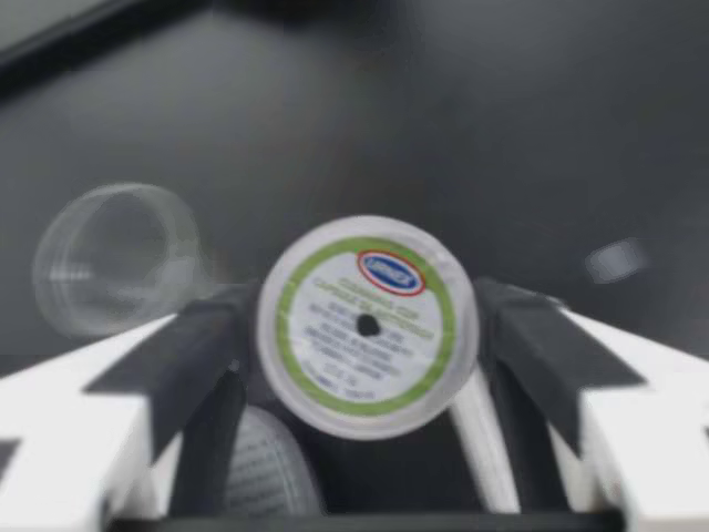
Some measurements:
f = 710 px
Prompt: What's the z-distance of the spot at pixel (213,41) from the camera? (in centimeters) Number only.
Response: 52

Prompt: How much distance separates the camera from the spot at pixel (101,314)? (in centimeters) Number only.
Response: 43

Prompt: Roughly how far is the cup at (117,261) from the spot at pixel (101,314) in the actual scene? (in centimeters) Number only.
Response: 4

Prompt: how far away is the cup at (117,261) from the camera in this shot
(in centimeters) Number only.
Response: 46

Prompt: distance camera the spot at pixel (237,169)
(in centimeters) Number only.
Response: 48

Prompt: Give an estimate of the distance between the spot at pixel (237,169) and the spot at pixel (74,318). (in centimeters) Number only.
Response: 16

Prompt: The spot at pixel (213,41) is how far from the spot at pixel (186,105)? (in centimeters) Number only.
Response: 5

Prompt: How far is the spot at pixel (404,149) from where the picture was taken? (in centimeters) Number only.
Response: 45

